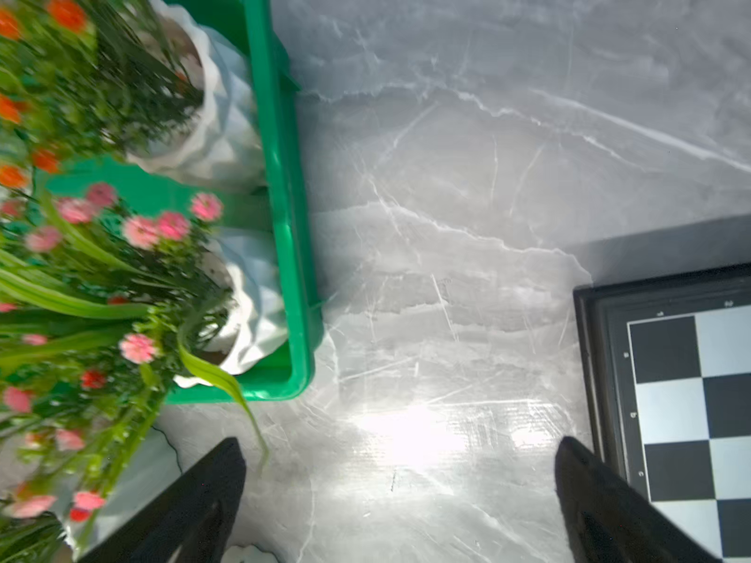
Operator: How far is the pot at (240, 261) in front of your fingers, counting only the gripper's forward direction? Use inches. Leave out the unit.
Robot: 4
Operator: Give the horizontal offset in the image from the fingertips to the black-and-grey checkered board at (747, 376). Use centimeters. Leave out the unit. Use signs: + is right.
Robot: +20
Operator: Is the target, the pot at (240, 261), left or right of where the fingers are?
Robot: left
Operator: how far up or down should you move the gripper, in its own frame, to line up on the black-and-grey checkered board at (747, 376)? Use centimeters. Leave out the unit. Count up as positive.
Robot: -4
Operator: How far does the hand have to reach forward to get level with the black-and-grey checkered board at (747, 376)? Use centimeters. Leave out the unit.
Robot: 8
